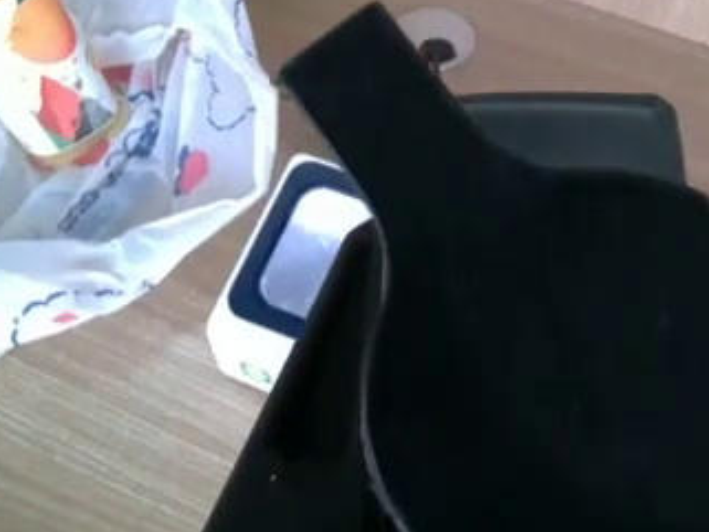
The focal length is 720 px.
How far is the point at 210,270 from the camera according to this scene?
43.0 centimetres

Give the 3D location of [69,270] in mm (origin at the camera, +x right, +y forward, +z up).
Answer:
(-140, 382, -3)

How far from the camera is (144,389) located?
1.308ft

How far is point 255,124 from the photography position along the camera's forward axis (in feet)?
1.325

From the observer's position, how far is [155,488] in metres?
0.374

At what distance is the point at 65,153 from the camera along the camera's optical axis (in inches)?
18.25

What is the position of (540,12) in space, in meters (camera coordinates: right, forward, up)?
(0.133, 0.508, 0.182)

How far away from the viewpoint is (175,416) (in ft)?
1.280

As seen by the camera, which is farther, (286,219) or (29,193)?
(29,193)

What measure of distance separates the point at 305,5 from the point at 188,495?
1.130 feet

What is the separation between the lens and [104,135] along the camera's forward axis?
0.475 metres

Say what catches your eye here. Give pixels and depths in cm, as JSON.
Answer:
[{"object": "scanner", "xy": [292, 257], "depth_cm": 36.2}]

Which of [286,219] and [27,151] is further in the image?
[27,151]

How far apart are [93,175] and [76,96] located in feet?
0.158

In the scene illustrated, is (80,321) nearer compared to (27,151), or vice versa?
(80,321)

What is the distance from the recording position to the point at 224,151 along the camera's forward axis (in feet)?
1.403

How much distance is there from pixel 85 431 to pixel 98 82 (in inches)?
7.96

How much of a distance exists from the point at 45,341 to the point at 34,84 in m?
0.138
